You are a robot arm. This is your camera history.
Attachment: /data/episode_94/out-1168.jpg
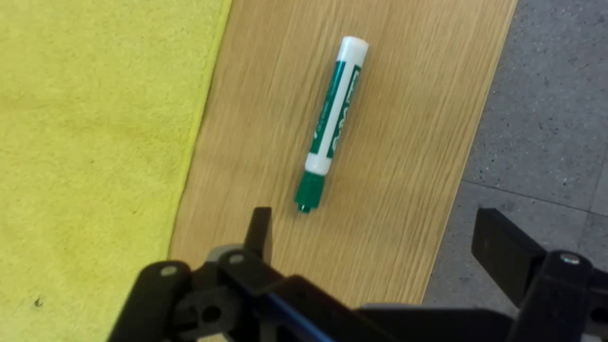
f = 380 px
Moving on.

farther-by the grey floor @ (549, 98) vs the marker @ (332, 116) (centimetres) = 87.4
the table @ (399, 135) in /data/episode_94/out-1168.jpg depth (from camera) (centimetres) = 27.6
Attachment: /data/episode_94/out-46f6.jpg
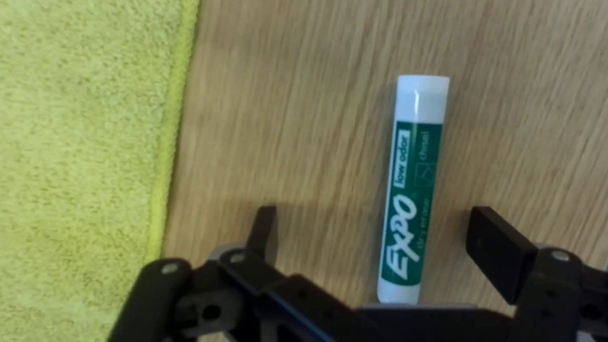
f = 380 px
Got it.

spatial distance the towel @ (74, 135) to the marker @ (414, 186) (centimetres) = 13.1
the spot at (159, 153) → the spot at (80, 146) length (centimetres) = 3.1
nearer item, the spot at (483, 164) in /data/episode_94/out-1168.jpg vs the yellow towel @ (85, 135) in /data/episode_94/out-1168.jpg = yellow towel @ (85, 135) in /data/episode_94/out-1168.jpg
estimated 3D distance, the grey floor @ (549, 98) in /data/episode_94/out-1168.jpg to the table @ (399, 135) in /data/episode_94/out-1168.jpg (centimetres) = 109.8
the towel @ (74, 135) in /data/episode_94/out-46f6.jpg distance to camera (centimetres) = 14.7
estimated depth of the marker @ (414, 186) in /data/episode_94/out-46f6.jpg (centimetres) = 14.1
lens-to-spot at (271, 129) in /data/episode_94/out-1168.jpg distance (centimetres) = 26.8
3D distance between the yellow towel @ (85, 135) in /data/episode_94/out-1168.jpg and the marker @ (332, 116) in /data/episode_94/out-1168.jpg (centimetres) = 16.5
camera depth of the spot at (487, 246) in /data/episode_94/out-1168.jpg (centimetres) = 15.0
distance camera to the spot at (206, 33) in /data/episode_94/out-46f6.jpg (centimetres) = 14.4
